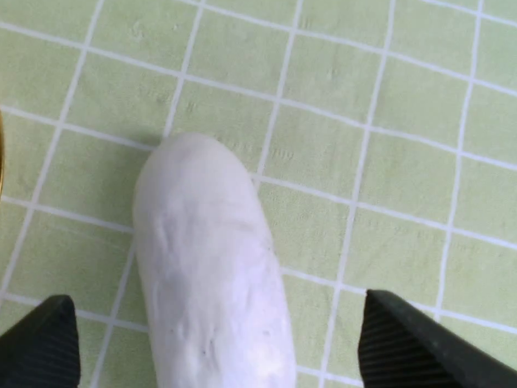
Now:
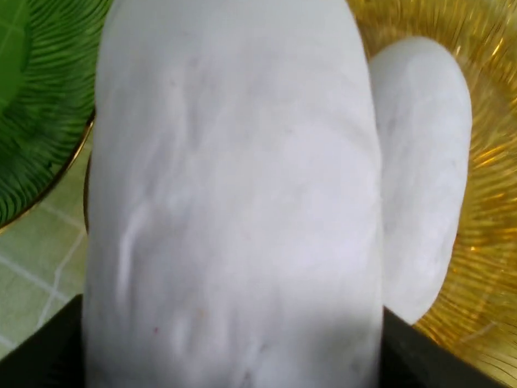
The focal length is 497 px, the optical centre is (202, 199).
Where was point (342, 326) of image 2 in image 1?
moved
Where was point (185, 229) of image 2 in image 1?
moved
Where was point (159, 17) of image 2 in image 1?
moved
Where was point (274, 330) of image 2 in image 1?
moved
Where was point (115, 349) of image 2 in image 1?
moved
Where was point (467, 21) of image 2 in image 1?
out of view
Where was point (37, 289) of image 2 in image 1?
out of view
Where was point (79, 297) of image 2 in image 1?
on the gripper
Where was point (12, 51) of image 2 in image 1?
out of view
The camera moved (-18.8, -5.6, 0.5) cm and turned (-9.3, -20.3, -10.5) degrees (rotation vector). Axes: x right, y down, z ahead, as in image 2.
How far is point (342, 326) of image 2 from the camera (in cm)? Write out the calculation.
In image 1: it moved, so can't triangulate
Estimated depth: about 7.5 cm
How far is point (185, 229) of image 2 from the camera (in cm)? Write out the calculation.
In image 1: it moved, so can't triangulate
Estimated depth: about 7.2 cm
